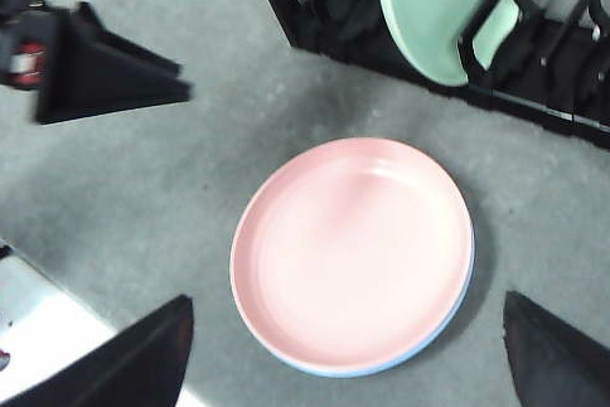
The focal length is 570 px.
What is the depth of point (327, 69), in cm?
62.0
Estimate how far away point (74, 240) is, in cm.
58.8
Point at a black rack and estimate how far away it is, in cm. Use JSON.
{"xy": [608, 83], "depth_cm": 44.2}
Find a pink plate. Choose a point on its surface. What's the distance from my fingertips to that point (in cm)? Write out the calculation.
Where the fingertips would meet: at (352, 312), depth ≈ 12.3 cm
Pink plate: at (353, 247), depth ≈ 48.2 cm
Forward = object depth − fingertip depth = 48.2 − 12.3 = 35.9 cm
Right of the fingertips ≈ 0.4 cm
Down from the fingertips ≈ 3.1 cm
Distance = √(forward² + right² + down²) = √(35.9² + 0.4² + 3.1²) = 36.0 cm
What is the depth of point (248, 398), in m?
0.45
